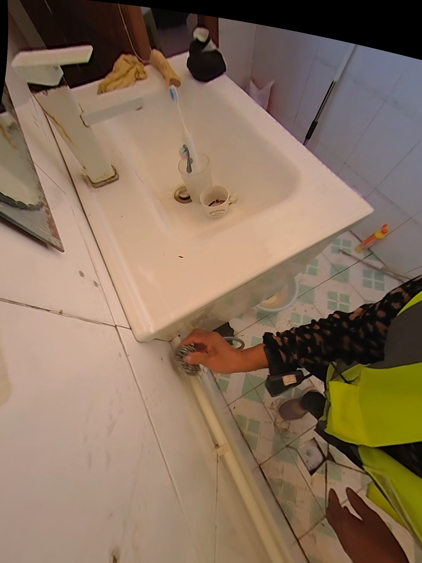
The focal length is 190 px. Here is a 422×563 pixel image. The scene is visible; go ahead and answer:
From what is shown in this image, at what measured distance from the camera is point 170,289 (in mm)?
306

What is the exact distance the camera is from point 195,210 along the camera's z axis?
0.504m

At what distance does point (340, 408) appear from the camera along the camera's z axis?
0.952 feet

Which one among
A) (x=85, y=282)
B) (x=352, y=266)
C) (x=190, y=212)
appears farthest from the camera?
(x=352, y=266)

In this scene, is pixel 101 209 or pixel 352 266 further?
pixel 352 266

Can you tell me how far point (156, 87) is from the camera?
57.8 centimetres

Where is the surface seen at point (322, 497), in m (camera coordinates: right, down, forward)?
(0.540, 1.044, 0.905)

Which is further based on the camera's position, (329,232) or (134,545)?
(329,232)

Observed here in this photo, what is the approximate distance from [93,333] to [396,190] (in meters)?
1.515

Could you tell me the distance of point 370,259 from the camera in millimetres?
1274

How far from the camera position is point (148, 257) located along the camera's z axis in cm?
32.7

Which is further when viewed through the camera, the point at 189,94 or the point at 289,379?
the point at 189,94

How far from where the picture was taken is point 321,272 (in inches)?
51.27

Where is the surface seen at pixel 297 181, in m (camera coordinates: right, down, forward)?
(0.182, -0.211, 0.393)

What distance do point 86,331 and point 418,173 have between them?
1492 millimetres

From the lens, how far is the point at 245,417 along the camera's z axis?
1034 mm

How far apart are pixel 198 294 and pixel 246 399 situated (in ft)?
3.445

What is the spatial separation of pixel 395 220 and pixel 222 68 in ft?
3.921

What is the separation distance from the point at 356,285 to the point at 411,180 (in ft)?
2.029

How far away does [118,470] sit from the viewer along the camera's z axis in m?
0.127

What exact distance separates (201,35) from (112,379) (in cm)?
79.3

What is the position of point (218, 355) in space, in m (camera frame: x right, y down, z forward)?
(0.015, 0.141, 0.358)

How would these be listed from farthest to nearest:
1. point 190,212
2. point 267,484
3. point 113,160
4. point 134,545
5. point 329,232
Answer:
point 267,484
point 190,212
point 113,160
point 329,232
point 134,545
